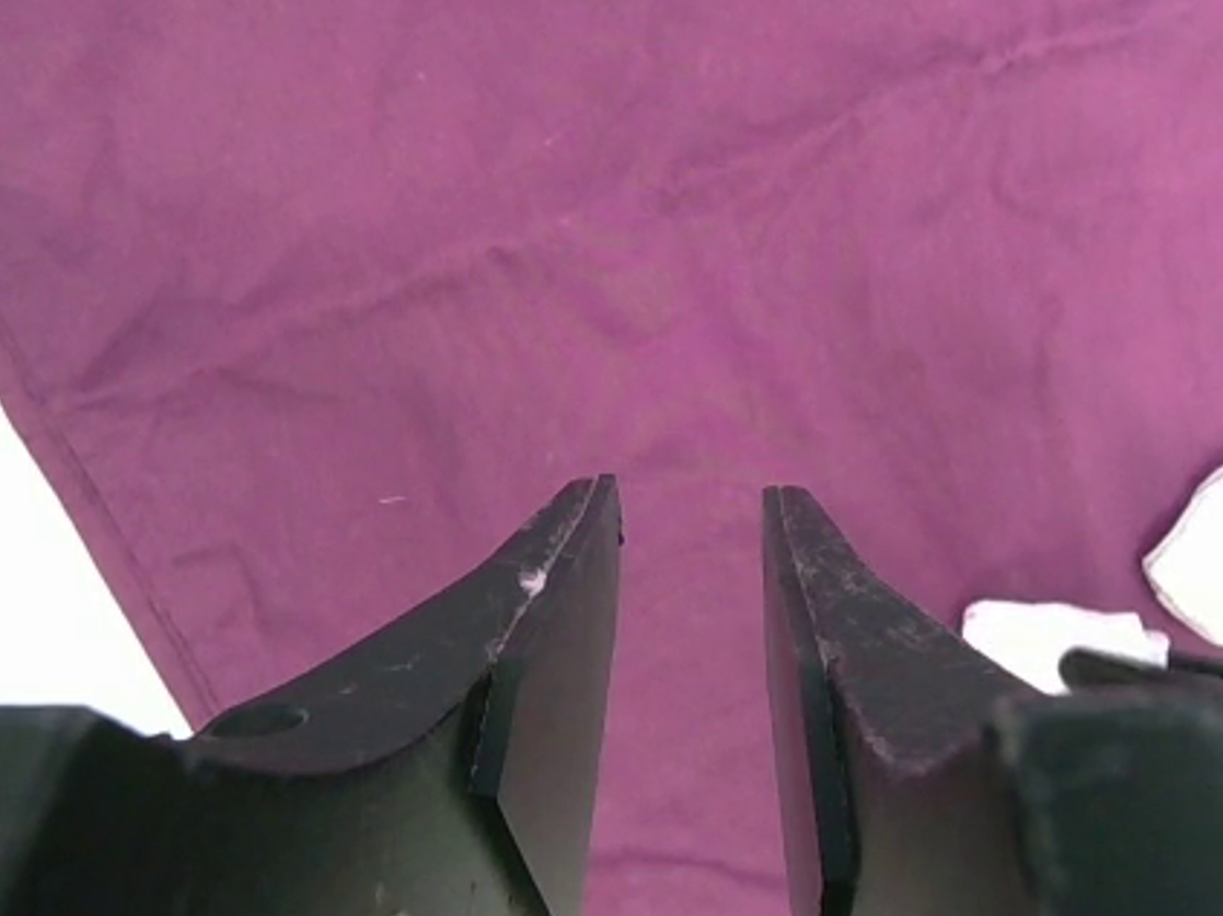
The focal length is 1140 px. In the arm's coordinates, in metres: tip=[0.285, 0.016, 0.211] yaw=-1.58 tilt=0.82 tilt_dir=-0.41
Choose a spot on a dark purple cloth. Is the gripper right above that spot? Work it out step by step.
Dark purple cloth: pixel (412, 99)
Spot straight below the gripper: (451, 341)
Offset right in the image ≈ -0.009 m
Offset up in the image ≈ 0.070 m
Image right, in the arm's axes = (cos(yaw), sin(yaw)) = (cos(-1.58), sin(-1.58)) = (-0.009, -1.000)
Image up, in the arm's axes = (-sin(yaw), cos(yaw)) = (1.000, -0.009)
Move = offset right × image right + offset up × image up = -0.009 × (-0.009, -1.000) + 0.070 × (1.000, -0.009) = (0.070, 0.008) m
Goal = tip + move = (0.285, 0.016) + (0.070, 0.008) = (0.355, 0.024) m
Length of the move = √(0.070² + 0.008²) = 0.070 m
Lined up (within 0.02 m)? 0.070 ≥ 0.02, so no
